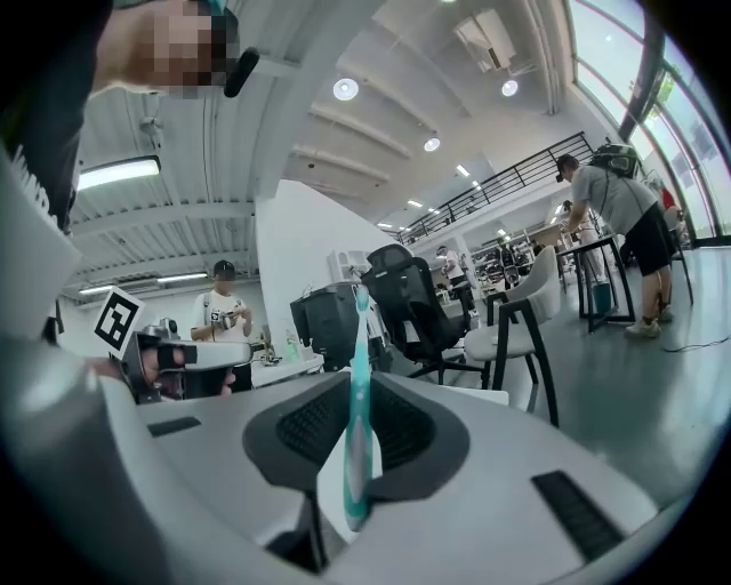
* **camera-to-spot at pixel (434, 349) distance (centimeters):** 106
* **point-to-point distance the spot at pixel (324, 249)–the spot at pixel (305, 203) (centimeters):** 105
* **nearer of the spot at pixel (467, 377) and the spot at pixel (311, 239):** spot at pixel (467, 377)
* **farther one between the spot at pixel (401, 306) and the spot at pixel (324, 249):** spot at pixel (324, 249)
